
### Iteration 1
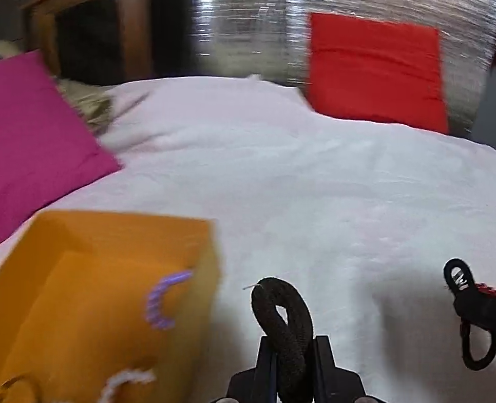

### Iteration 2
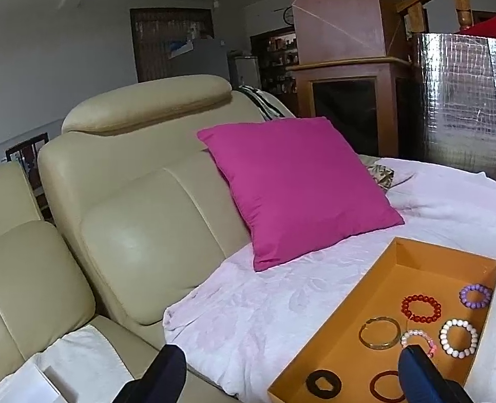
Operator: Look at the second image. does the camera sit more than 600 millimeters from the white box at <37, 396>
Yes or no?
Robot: No
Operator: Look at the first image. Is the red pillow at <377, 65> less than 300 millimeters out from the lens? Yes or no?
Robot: No
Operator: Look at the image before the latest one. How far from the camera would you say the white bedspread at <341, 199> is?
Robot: 378 millimeters
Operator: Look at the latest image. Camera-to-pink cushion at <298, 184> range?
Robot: 676 millimeters
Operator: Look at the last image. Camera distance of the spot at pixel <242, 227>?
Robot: 721 millimeters
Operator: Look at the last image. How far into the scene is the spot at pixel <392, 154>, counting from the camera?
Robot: 1124 millimeters
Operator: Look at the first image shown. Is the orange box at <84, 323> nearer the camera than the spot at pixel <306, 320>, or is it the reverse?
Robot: The spot at pixel <306, 320>
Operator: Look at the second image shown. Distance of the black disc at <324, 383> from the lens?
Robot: 344 millimeters
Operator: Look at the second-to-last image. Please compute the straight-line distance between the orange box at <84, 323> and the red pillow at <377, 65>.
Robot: 881 millimeters
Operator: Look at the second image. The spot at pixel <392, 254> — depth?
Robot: 516 millimeters
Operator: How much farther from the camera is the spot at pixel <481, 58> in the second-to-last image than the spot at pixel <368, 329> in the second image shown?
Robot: 358 millimeters
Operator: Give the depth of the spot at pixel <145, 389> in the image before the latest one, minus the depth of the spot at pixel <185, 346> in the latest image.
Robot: -330 millimeters
